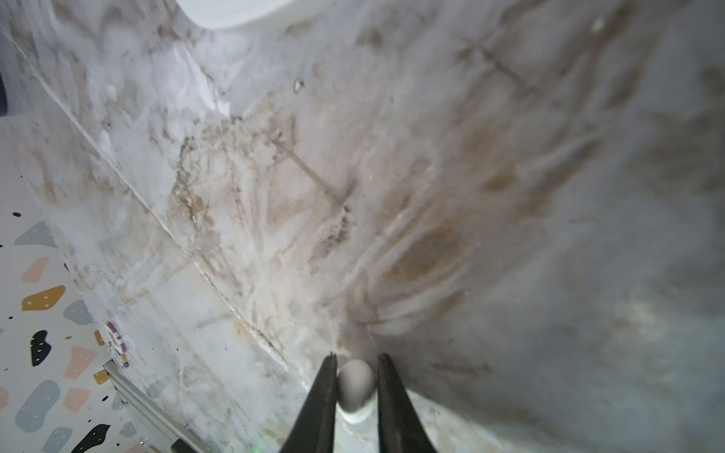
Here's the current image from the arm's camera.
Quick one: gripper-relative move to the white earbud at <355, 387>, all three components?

Left: 1 mm; down: 3 mm; back: 5 mm.

